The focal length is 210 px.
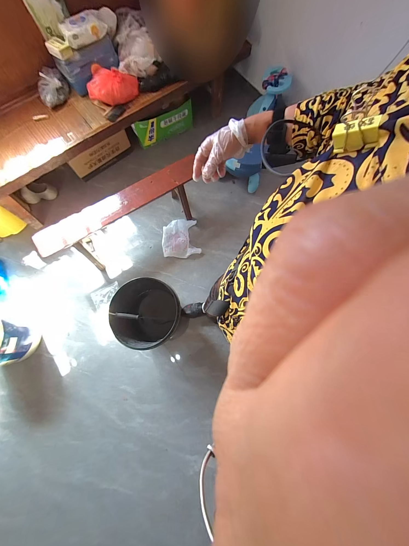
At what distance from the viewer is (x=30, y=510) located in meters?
1.038

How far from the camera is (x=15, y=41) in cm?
110.3

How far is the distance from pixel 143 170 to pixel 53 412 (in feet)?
5.449

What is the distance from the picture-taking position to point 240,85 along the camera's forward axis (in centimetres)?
163.8

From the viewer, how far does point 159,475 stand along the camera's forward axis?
1083 millimetres

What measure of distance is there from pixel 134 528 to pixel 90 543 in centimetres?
21.4

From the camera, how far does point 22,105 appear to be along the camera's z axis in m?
1.232

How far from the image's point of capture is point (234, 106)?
172.6 centimetres

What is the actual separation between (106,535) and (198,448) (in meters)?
0.583

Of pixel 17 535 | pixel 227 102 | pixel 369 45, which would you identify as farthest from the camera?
pixel 227 102

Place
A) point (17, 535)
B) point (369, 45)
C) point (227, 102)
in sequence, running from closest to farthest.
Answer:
point (369, 45) < point (17, 535) < point (227, 102)

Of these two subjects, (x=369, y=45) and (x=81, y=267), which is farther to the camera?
(x=81, y=267)

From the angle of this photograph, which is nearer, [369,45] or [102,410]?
[369,45]

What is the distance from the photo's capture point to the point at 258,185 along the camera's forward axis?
4.780ft

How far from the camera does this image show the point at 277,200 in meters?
0.245

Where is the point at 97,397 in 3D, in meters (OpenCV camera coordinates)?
(-0.584, 0.680, 1.175)

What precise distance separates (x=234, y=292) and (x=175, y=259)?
108.2 cm

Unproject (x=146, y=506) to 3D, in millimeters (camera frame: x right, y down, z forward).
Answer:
(-283, 1143, 1051)

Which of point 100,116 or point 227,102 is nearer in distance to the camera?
point 100,116

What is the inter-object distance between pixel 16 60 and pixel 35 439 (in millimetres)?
2013

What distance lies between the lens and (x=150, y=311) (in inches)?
45.47

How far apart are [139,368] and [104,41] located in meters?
1.818

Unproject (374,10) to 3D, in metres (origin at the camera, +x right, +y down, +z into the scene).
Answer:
(0.636, -0.979, 0.800)
